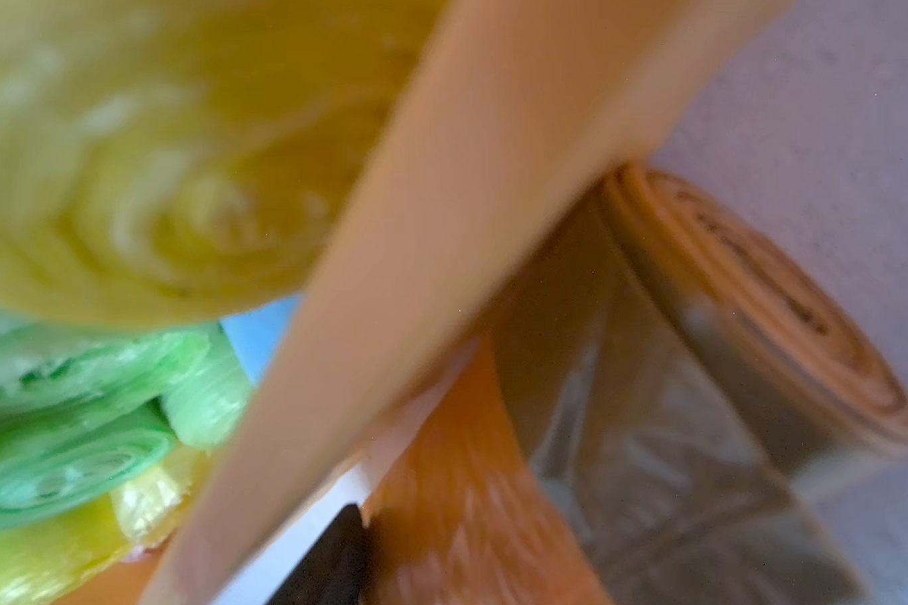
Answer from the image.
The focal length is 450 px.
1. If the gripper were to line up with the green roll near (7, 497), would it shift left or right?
left
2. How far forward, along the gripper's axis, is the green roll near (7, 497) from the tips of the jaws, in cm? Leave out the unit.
1.2
